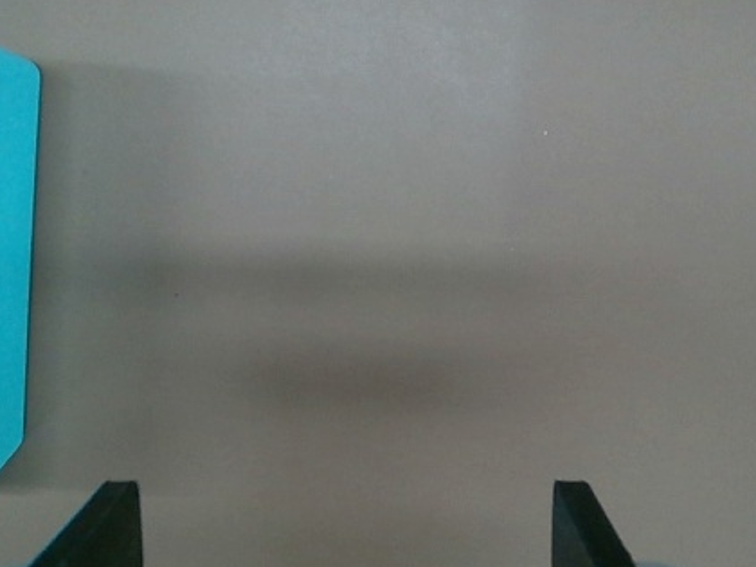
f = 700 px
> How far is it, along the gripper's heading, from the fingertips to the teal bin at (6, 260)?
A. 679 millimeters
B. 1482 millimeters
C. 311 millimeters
C
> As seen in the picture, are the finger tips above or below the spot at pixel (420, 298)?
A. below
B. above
A
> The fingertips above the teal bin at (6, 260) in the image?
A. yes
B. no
B
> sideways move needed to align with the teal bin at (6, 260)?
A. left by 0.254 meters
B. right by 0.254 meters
A
